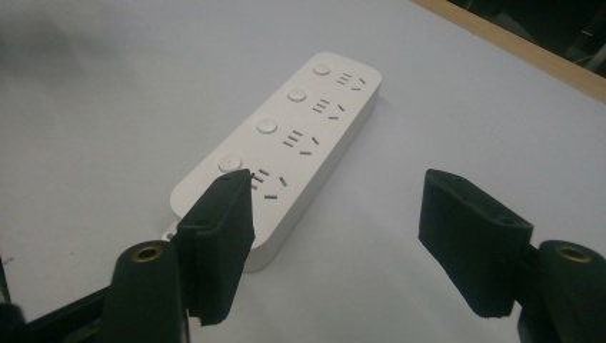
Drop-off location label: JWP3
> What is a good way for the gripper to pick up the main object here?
Grip it across its narrow sides near the middle and avoid pressing the buttons.
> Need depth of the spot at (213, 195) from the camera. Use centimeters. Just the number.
8.6
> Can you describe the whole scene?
A white power strip with four sets of sockets, each with a round button beside it, rests diagonally on a plain pale surface. Two dark gripper fingers reach in from the lower left and lower right. A light brown edge and a dark area can be seen at the top right.
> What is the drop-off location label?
The drop-off location label is JWP3.
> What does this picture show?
A white power strip lies on a pale surface in front of two dark gripper fingers.
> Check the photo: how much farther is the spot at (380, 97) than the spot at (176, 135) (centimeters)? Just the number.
5.0
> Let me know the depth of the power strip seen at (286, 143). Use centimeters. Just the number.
21.9
